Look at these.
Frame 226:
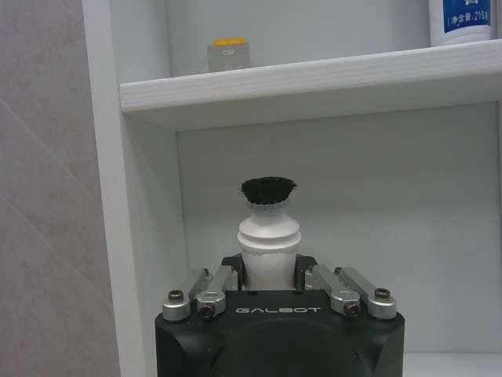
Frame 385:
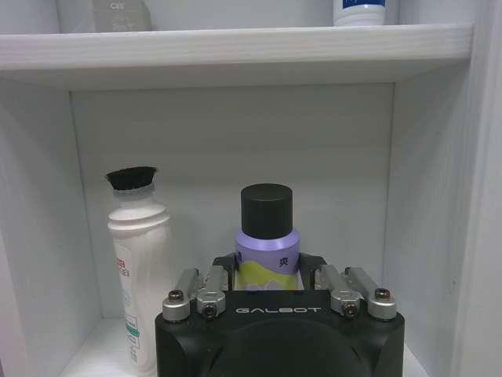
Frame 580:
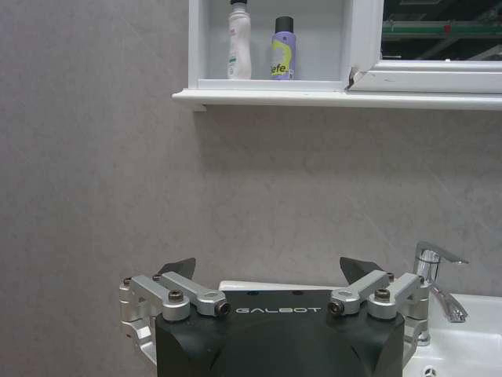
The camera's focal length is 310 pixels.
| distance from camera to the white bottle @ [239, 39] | 54.1 centimetres |
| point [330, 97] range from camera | 49.3 centimetres |
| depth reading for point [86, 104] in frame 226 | 28.9 centimetres |
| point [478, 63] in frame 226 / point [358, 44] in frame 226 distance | 10.9 centimetres |
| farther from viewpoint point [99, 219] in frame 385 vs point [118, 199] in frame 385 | Point [99, 219] in frame 385 |
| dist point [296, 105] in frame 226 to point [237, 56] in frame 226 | 6.8 centimetres |
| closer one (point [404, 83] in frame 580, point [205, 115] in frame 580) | Point [404, 83] in frame 580 |
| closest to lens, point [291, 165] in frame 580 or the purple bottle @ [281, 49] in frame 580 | The purple bottle @ [281, 49] in frame 580 |
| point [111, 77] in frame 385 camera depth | 20.2 centimetres |
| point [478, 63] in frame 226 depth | 16.9 centimetres |
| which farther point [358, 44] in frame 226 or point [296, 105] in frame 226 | Point [358, 44] in frame 226 |
